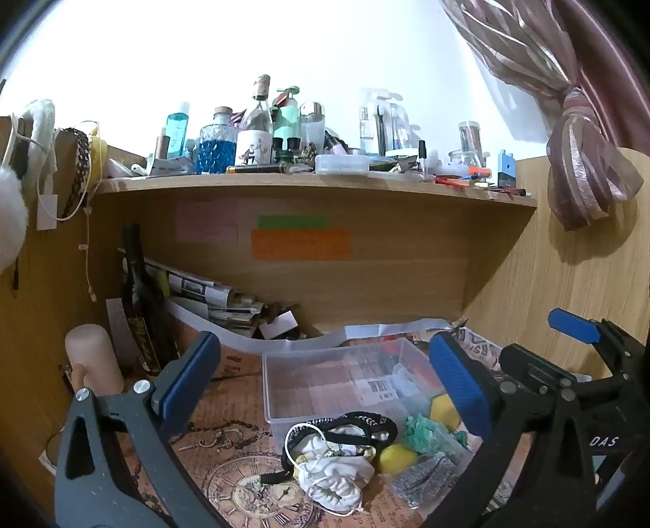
the yellow sponge @ (443, 411) camera depth (millimetres)	252
the spot at pixel (412, 58) camera depth (millimetres)	462
the wooden shelf @ (317, 182) camera depth (millimetres)	286
the dark bottle @ (138, 293) camera depth (millimetres)	276
the yellow ball @ (398, 457) camera depth (millimetres)	204
the spot at pixel (169, 316) camera depth (millimetres)	331
